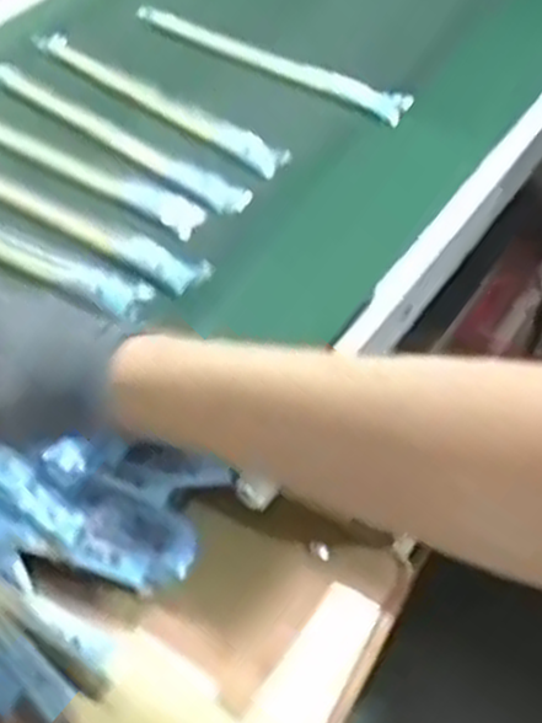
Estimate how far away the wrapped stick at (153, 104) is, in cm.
69.1
